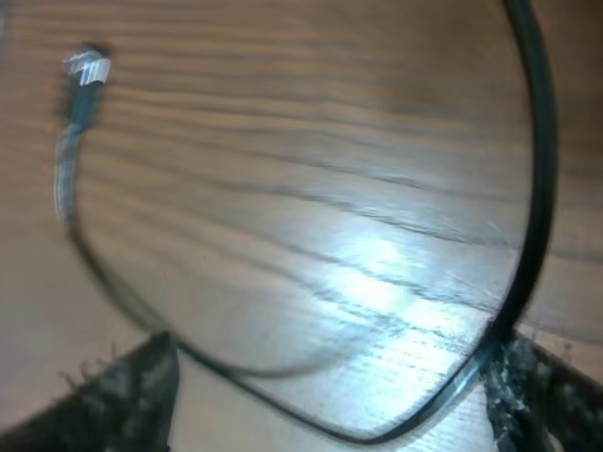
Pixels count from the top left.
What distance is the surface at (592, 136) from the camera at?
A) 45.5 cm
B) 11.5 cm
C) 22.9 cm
B
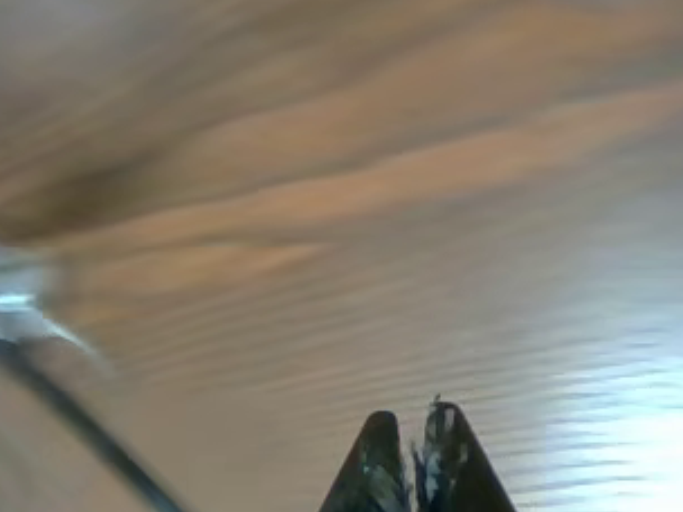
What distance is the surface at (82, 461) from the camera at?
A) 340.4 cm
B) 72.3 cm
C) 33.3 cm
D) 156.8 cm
C
